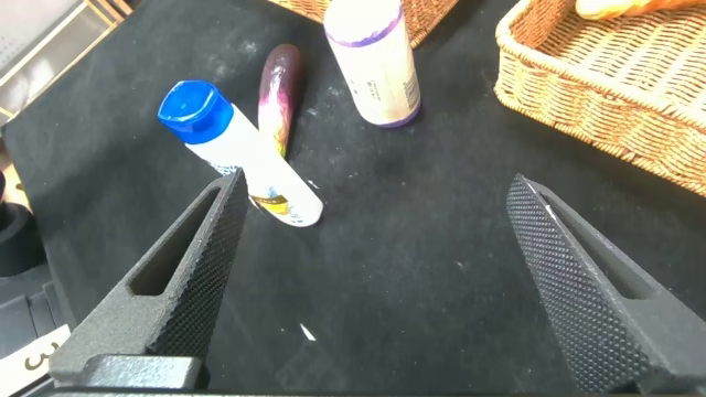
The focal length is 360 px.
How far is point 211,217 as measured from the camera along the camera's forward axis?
0.102 meters

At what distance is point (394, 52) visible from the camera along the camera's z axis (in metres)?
0.286

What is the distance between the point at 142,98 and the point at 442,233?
19.13 inches

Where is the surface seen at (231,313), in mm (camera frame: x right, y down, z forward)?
(-110, 103, 330)

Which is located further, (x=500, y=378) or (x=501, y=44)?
(x=501, y=44)

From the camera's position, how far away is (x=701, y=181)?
0.240m

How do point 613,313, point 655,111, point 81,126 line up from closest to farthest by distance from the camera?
point 613,313, point 655,111, point 81,126

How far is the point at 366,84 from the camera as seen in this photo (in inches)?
12.14

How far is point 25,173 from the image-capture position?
0.549m

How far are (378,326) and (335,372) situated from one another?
4.8 centimetres

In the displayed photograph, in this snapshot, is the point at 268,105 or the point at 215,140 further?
the point at 268,105

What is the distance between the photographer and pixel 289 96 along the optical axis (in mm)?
395

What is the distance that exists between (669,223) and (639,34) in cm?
17.6

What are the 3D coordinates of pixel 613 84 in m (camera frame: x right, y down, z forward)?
(0.173, -0.077, 0.232)

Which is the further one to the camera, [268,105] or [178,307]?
[268,105]

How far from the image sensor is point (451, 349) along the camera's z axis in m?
0.259

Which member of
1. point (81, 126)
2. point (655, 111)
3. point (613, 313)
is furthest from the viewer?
point (81, 126)

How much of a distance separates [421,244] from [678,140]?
18.4cm

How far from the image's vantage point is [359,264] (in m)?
0.310

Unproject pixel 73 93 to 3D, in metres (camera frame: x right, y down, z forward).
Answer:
(-0.477, -0.188, 0.609)

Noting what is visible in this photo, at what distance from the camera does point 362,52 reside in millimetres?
278

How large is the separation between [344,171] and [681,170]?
10.24 inches

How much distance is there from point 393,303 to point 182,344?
224 mm
